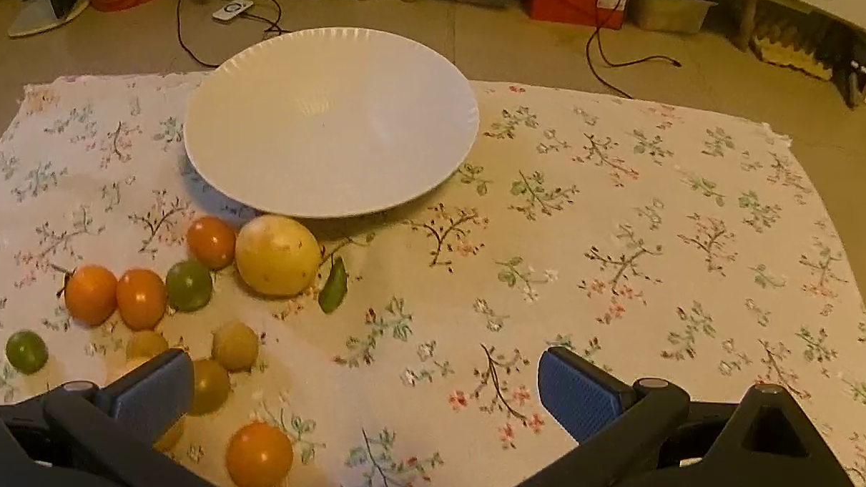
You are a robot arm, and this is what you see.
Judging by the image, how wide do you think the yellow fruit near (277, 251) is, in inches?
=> Maybe 2.0 inches.
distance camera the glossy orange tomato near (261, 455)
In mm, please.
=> Its depth is about 239 millimeters.
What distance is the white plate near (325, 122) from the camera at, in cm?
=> The camera is 41.0 centimeters from the white plate near (325, 122).
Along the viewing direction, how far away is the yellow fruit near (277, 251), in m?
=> 0.298 meters from the camera.
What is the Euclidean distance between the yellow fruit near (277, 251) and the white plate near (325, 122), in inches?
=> Looks like 5.9 inches.
